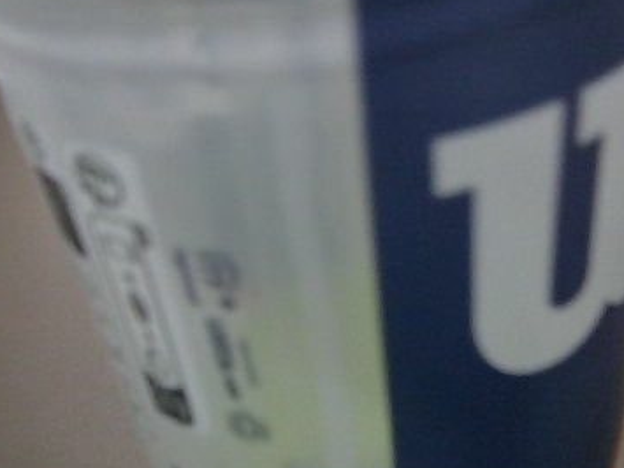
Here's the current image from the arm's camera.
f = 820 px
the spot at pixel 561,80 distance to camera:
12.9 cm.
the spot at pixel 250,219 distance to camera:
10.8 cm.
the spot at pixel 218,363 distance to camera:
11.8 cm.
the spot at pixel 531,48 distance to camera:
12.3 cm.
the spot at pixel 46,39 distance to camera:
10.9 cm.
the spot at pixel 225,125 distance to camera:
10.5 cm.
